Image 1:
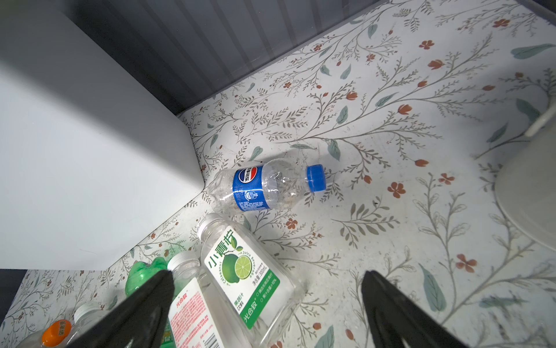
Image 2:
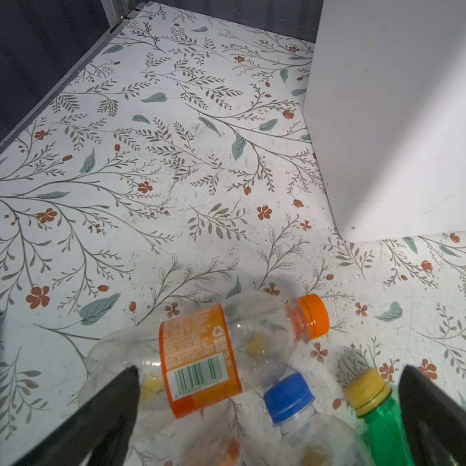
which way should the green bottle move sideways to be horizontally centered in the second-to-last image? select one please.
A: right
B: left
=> A
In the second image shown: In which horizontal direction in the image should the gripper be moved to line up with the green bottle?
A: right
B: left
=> A
